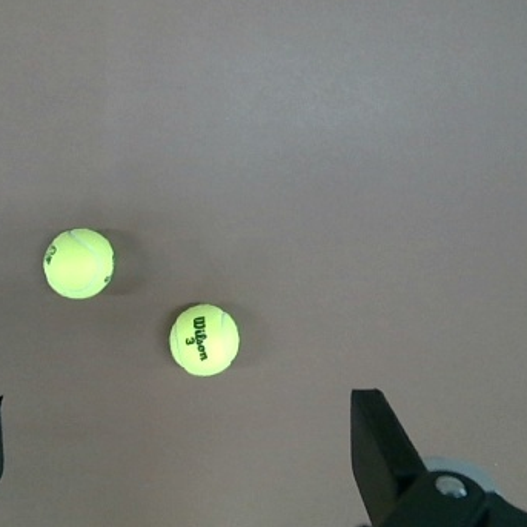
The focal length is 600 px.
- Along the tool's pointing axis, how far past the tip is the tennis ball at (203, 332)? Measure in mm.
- 389 mm.
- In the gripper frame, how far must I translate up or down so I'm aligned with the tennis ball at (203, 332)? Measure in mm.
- Down 126 mm.
